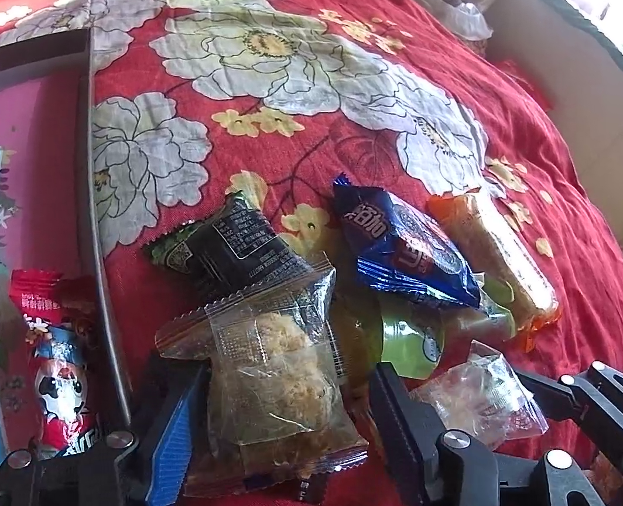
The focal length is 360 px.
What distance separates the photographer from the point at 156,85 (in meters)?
0.20

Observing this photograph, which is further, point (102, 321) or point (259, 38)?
point (259, 38)

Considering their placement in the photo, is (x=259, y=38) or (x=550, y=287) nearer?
(x=550, y=287)

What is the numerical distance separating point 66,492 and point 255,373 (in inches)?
2.38

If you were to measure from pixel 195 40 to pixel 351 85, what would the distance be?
122 millimetres

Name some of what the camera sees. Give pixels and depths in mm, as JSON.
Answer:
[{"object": "red flowered bedspread", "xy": [300, 108], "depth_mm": 211}, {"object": "black-green packet", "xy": [229, 243], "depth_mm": 129}, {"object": "grey tray", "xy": [88, 167], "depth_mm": 121}, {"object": "red cow-print candy packet", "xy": [60, 373], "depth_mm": 90}, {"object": "meat-floss cake", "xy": [276, 378], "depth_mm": 96}]

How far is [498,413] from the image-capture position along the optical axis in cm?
12.5

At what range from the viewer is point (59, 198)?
0.14 meters

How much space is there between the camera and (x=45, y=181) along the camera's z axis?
0.14m

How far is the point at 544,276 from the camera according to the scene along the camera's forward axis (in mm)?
189

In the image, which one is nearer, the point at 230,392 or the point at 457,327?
the point at 230,392

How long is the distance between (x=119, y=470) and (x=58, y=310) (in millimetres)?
74

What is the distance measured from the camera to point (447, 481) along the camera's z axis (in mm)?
65

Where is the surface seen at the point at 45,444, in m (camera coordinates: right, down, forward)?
(-0.081, 0.057, 0.076)

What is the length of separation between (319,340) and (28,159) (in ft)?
0.57

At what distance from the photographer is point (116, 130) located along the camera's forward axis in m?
0.17

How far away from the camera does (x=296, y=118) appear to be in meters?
0.20

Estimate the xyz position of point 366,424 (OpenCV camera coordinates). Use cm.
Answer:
(2.3, 7.1, 13.7)
